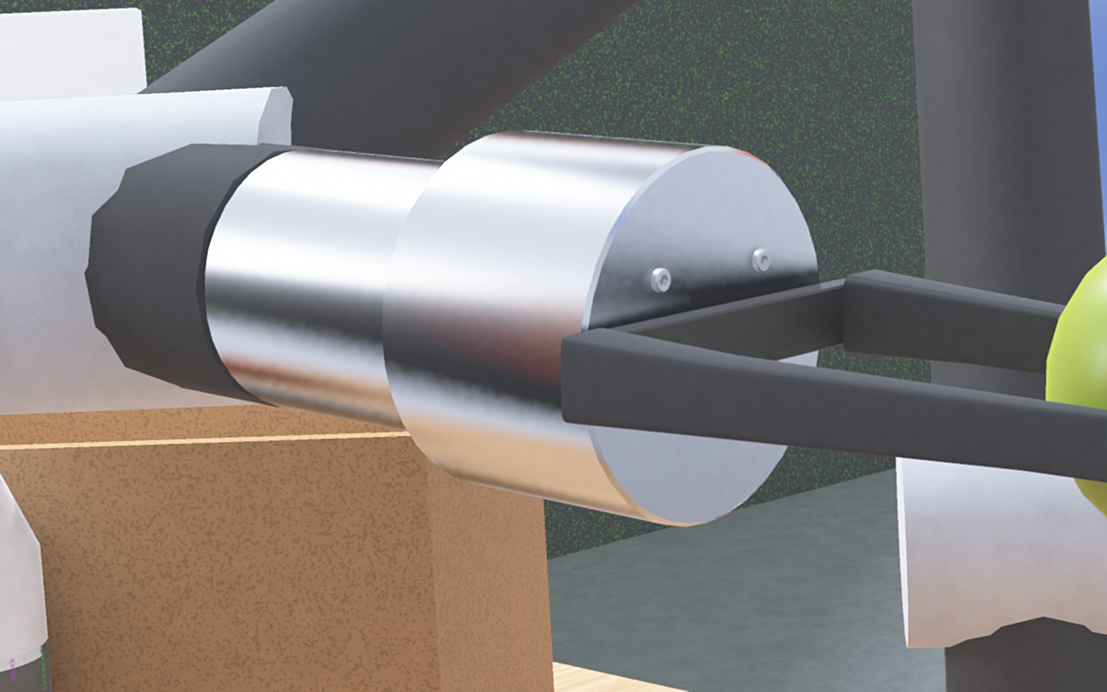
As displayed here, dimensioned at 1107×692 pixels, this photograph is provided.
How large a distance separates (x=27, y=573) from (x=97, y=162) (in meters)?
0.350

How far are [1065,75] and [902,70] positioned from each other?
504.6 cm

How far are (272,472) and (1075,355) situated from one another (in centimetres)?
57.1

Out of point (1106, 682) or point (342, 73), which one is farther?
point (1106, 682)

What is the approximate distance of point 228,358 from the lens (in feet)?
1.954

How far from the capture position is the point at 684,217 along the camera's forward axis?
51.9 cm

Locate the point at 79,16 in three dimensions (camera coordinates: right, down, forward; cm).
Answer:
(-57.4, -39.9, 300.3)

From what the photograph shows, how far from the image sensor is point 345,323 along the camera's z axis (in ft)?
1.836

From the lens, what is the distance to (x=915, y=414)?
0.443 meters

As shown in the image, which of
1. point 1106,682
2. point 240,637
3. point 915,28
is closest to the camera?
point 1106,682

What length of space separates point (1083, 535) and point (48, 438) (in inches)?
24.71

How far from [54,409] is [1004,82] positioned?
0.385 m

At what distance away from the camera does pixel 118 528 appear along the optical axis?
98.1 centimetres

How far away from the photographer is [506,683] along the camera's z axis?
1.129 m

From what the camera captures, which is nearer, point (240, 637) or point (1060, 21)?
point (1060, 21)

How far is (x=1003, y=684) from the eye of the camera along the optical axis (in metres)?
0.861

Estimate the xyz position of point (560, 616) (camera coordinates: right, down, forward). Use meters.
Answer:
(0.014, 0.506, 4.640)

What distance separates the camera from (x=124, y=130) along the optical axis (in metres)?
0.632

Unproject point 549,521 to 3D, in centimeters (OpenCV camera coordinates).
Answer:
(-0.8, 36.2, 513.1)

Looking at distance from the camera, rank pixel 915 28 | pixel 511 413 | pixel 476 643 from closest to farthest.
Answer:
pixel 511 413 → pixel 915 28 → pixel 476 643

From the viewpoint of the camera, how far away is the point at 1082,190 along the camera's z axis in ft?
2.891

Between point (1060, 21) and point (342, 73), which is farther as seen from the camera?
point (1060, 21)

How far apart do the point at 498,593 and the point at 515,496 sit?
0.230 ft
